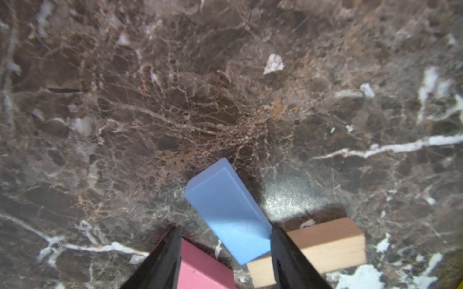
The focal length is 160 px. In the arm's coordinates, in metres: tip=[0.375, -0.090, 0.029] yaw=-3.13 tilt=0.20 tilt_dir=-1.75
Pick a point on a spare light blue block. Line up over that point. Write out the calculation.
Spare light blue block: pixel (225, 210)
Where the gripper would land: (226, 234)
Error right in the picture ~ -0.001 m
Error up in the picture ~ 0.016 m
Picture right, in the arm's axes = (cos(yaw), sin(yaw)) = (cos(-3.13), sin(-3.13)) = (-1.000, -0.012)
Picture up, in the arm's axes = (-sin(yaw), cos(yaw)) = (0.012, -1.000)
Move = error right * picture right + error up * picture up = -0.001 * (-1.000, -0.012) + 0.016 * (0.012, -1.000) = (0.001, -0.016) m
Goal = tip + move = (0.375, -0.090) + (0.001, -0.016) = (0.376, -0.106) m
Distance to move = sqrt(0.001**2 + (-0.016)**2) = 0.016 m
Lined up before moving (within 0.02 m)? 0.016 < 0.02, so yes
